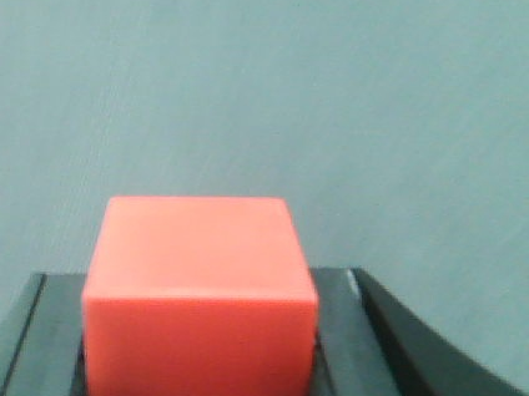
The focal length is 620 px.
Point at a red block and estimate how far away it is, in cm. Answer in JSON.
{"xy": [198, 301], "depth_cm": 8.7}
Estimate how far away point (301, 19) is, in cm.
38.9
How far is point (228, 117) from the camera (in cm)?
34.0
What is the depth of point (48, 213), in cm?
30.5
